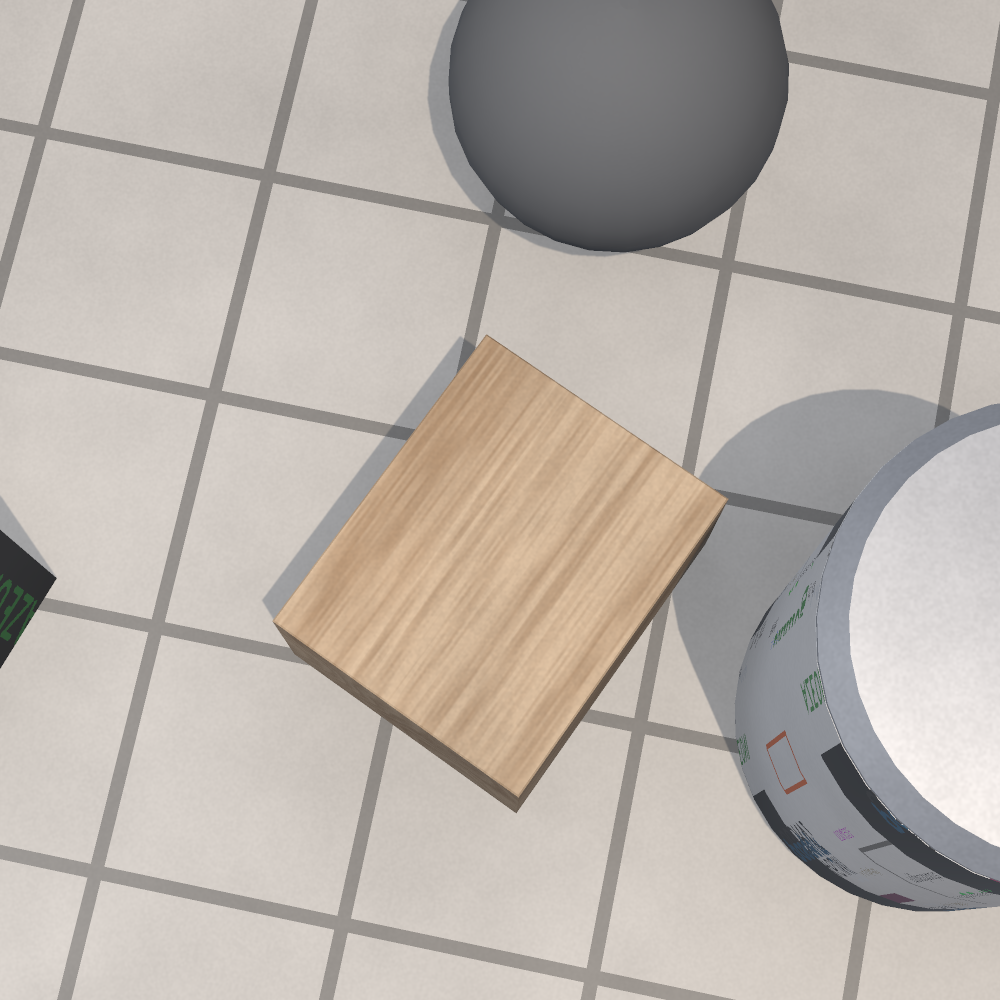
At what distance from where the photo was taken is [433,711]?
0.35 meters

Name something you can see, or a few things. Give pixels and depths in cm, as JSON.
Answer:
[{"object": "ball", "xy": [618, 111], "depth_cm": 35.5}]

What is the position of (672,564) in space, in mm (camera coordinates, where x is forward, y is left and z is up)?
(357, -31, -12)

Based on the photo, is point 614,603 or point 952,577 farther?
point 614,603

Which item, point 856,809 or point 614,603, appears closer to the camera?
point 856,809

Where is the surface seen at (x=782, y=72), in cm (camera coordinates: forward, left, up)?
(37.3, -5.4, 8.1)

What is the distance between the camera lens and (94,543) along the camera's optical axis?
39.9 cm

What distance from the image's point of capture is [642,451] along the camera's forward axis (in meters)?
0.36

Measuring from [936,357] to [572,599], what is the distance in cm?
10.6

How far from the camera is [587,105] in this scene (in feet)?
1.17

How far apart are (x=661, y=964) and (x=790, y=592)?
8.9 cm

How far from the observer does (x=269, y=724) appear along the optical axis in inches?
15.39

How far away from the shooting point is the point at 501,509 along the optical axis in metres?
0.36

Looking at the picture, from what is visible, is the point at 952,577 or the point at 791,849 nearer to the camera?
the point at 952,577

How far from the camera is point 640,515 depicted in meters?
0.36

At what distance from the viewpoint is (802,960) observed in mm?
381

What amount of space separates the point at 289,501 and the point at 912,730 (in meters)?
0.16

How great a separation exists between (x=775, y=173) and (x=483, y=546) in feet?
0.38
